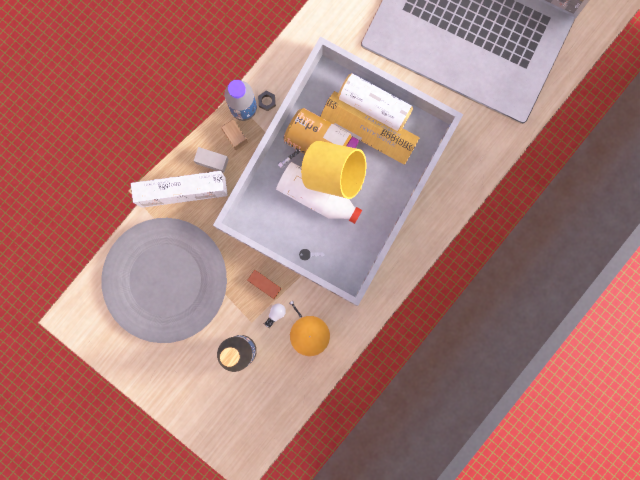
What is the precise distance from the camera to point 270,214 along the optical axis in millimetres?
1732

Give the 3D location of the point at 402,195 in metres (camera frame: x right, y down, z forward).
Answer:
(0.157, -0.084, 1.737)

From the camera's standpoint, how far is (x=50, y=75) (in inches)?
99.98

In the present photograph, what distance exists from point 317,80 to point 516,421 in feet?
3.94

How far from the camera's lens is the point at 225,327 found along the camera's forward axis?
5.642 feet

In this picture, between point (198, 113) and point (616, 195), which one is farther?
point (198, 113)

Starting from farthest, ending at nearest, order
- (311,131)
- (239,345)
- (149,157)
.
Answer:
(149,157) > (311,131) > (239,345)

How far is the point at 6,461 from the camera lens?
2459 millimetres

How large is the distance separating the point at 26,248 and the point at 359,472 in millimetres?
1170

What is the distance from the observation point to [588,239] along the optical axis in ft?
5.07

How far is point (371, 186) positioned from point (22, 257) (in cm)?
119.7

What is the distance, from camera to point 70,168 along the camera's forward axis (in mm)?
2520

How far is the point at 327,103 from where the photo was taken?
169.4 centimetres

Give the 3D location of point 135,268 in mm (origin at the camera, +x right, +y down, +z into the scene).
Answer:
(-347, 54, 1722)

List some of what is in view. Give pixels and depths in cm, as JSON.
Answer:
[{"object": "can", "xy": [375, 102], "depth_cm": 166.5}, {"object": "block", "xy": [211, 159], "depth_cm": 170.8}]

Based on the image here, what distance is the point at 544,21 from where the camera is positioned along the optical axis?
1755mm

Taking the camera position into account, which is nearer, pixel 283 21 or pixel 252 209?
pixel 252 209

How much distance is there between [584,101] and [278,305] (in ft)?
4.18
